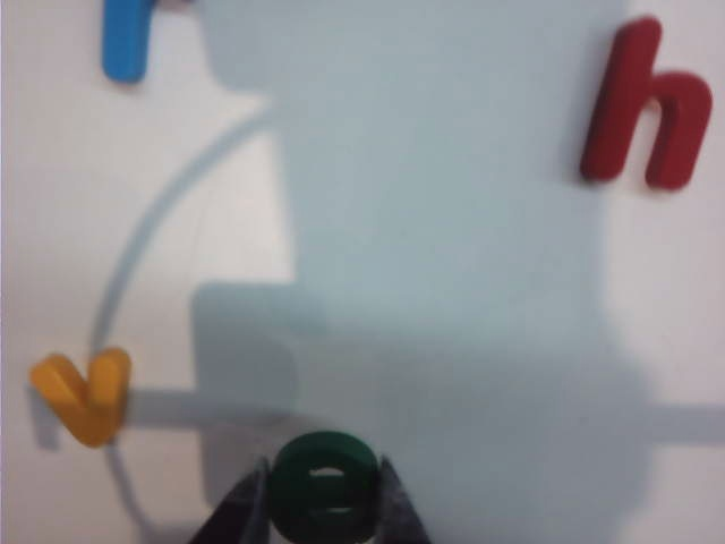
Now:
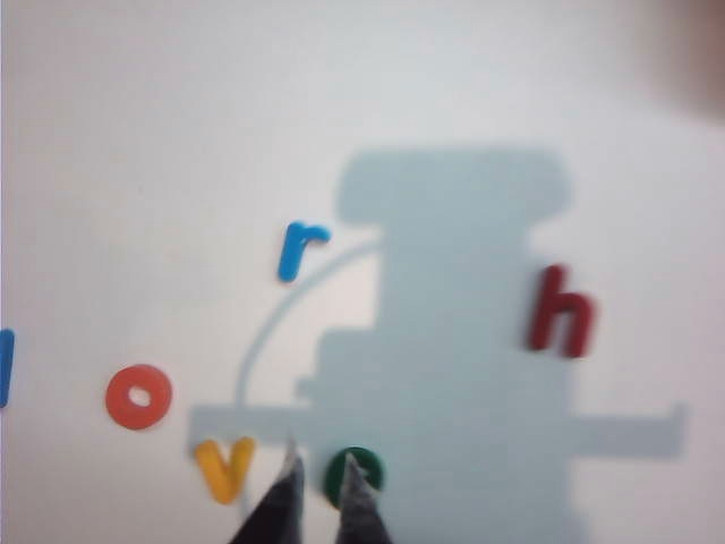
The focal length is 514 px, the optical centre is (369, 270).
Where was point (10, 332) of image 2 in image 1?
out of view
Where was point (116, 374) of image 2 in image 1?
out of view
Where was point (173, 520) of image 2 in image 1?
[32, 467]
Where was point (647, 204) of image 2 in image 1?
out of view
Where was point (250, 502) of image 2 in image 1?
[140, 440]
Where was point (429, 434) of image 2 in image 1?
[405, 332]
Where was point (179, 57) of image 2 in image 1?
out of view
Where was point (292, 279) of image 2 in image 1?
[137, 80]
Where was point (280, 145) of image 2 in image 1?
out of view
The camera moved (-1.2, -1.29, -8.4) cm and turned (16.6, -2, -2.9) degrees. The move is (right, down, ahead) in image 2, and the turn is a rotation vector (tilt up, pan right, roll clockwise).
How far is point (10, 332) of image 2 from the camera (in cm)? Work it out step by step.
Match in image 1: out of view, so can't triangulate
Depth by eye ≈ 21.1 cm
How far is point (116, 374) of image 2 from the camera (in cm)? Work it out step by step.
Match in image 1: out of view, so can't triangulate
Depth by eye ≈ 20.5 cm
